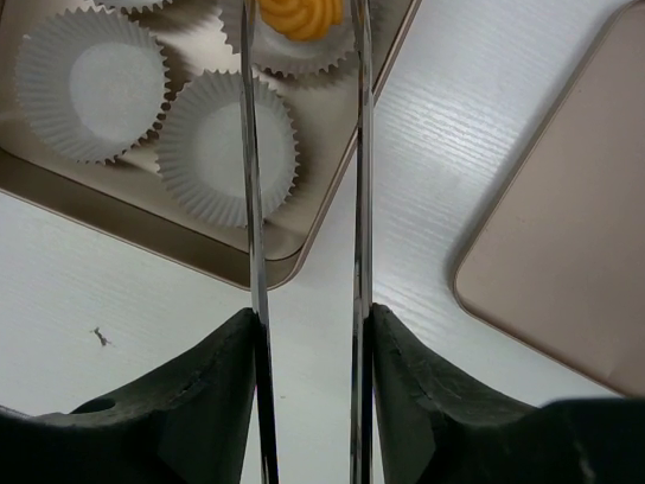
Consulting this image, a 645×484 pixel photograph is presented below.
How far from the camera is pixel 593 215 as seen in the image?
0.840 feet

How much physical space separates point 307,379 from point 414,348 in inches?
7.64

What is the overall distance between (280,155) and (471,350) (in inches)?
6.34

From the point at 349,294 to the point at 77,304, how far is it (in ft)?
0.52

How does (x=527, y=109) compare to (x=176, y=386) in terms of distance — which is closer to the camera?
(x=176, y=386)

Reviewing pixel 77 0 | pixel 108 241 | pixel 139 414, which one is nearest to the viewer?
pixel 139 414

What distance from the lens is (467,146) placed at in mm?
250

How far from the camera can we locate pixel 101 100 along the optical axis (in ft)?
0.79

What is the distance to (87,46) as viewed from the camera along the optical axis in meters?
0.23

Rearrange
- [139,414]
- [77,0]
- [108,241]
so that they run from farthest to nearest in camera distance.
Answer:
[108,241]
[77,0]
[139,414]

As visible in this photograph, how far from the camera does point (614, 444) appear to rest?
0.03 m

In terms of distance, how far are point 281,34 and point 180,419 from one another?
0.674 feet

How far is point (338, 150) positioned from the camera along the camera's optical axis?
250 millimetres

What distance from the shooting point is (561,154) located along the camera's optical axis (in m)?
0.25

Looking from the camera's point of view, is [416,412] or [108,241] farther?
[108,241]

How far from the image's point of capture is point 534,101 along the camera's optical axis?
0.24 m

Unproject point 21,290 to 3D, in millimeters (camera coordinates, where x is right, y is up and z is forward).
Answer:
(-175, -28, 273)

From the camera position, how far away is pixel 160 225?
9.68 inches

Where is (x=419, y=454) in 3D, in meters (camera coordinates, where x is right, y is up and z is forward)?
(0.013, -0.028, 0.061)

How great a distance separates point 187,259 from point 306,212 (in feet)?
0.24

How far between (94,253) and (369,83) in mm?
178

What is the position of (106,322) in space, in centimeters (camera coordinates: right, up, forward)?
(-12.8, -4.8, 27.8)

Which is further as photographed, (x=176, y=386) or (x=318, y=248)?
(x=318, y=248)
